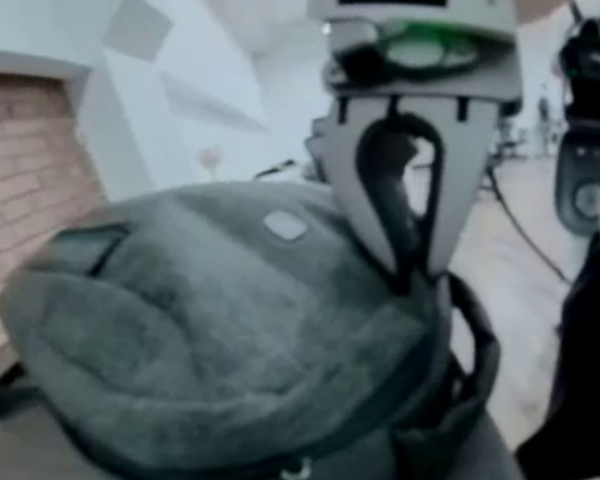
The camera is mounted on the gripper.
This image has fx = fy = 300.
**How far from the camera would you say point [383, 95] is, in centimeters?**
It's about 15.1 cm away.

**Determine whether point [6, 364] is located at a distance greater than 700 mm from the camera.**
Nope.

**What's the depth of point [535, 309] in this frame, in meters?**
Depth: 1.481 m.

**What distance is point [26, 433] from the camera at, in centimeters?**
Estimated at 18.1 cm.

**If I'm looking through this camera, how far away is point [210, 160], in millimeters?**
The depth is 1747 mm.

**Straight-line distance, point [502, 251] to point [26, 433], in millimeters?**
Roughly 2741 mm in a straight line.

